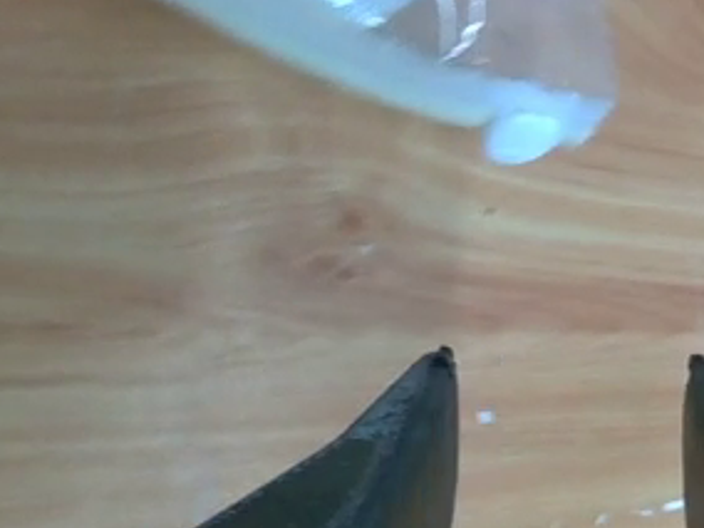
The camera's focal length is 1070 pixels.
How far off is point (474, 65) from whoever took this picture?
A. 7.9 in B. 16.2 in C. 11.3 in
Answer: A. 7.9 in
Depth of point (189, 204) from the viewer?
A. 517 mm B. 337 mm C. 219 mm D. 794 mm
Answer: C. 219 mm
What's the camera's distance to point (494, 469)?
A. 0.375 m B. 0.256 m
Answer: B. 0.256 m
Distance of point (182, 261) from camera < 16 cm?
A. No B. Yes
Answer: A. No
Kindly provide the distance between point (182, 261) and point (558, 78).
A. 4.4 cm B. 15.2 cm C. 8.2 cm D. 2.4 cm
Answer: C. 8.2 cm
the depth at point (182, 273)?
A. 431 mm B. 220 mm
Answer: B. 220 mm
